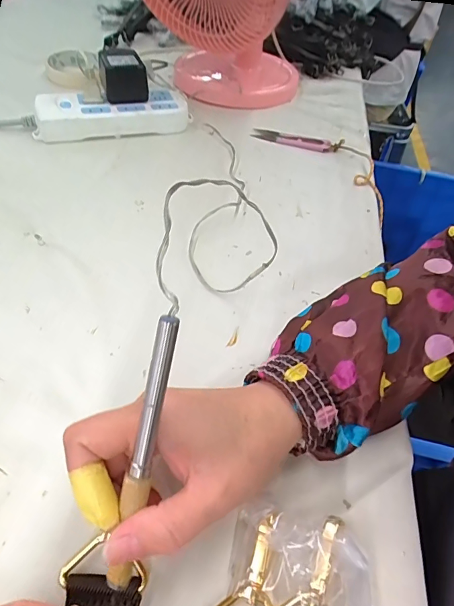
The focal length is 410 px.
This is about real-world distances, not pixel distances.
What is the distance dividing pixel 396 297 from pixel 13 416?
0.258 metres

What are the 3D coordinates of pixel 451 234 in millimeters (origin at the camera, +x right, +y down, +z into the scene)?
(163, -50, 299)

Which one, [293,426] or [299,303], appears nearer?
[293,426]

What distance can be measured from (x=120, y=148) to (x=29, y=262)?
0.218m

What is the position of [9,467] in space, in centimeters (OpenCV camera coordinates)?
(-12.8, 9.7, 24.4)

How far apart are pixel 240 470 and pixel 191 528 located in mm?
33

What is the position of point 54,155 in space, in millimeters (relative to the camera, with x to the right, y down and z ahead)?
(-198, -169, 475)

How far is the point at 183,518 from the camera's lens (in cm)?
17.5

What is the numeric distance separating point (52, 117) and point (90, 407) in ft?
1.227

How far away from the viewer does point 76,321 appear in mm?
317

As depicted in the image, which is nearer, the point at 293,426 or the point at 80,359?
the point at 293,426

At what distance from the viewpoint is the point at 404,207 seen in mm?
1166

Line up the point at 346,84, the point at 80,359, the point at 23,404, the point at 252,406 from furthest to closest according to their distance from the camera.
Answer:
the point at 346,84 → the point at 80,359 → the point at 23,404 → the point at 252,406

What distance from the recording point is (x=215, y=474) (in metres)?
0.188

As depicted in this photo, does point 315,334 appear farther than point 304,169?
No

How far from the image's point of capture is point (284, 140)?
54.5 cm

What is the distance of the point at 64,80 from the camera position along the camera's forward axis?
0.599 meters

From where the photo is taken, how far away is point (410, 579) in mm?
219

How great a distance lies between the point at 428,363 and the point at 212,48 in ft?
1.757

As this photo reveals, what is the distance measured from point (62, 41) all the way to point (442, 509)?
1022mm

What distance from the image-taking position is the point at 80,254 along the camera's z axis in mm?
369

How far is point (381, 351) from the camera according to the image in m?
0.238

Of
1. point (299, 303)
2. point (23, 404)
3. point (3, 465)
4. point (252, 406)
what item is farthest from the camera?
point (299, 303)
